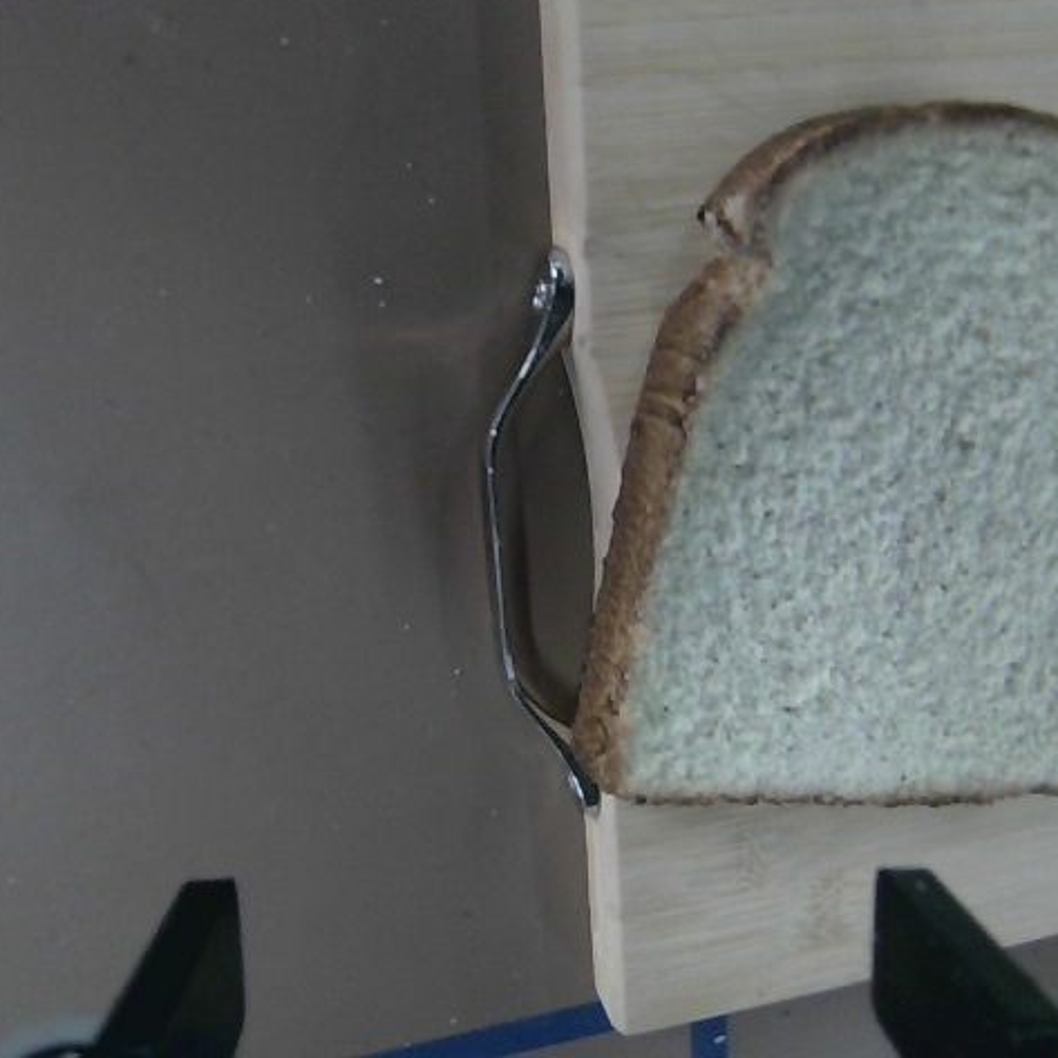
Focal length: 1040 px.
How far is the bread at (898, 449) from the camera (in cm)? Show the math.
Actual span: about 13.1 cm
Endpoints: (826, 799), (971, 105)
Apparent span = sqrt((971 - 826)^2 + (799 - 105)^2) = 709 px
Depth = focal length * actual span / apparent span = 1040 * 13.1 / 709 = 19.2 cm
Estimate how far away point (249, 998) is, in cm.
23.2
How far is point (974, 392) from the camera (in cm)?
19.0
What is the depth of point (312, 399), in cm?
19.5
